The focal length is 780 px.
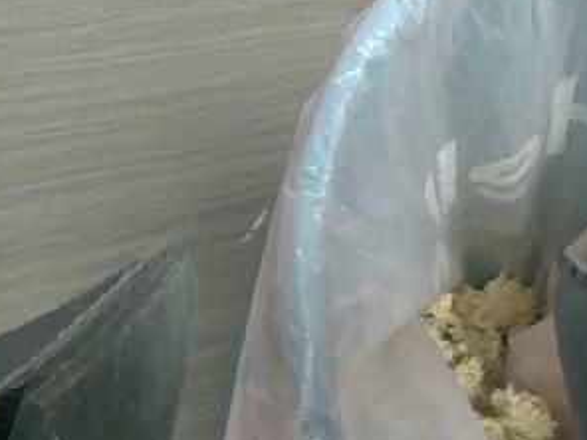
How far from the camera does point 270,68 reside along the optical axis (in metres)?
0.483

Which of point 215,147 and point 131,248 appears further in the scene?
point 215,147

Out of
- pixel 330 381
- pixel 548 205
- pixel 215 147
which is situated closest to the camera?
pixel 330 381

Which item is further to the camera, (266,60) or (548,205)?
(266,60)

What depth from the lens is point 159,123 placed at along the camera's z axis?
1.492ft

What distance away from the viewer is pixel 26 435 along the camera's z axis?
8.4cm

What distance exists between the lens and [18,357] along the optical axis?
9.4 centimetres

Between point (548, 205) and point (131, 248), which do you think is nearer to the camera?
point (548, 205)

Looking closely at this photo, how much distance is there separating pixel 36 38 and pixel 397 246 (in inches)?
12.10

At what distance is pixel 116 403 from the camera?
10.9cm

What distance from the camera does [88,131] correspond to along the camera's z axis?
443mm

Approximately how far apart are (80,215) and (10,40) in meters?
0.111

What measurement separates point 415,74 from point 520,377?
0.219m

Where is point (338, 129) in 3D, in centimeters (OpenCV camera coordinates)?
(0.9, -1.9, 15.9)

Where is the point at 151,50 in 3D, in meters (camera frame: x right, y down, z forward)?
(-0.083, -0.101, 0.469)

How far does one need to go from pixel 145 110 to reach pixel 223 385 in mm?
161

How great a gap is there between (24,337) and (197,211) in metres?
0.341

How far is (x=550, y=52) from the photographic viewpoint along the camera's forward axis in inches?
9.36

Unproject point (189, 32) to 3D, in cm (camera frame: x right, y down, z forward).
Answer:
(-6.3, -11.4, 47.9)

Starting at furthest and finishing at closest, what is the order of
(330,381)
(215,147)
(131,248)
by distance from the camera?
(215,147) > (131,248) > (330,381)

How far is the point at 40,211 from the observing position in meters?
0.424

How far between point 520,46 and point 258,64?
0.901ft

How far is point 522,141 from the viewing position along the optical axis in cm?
28.0
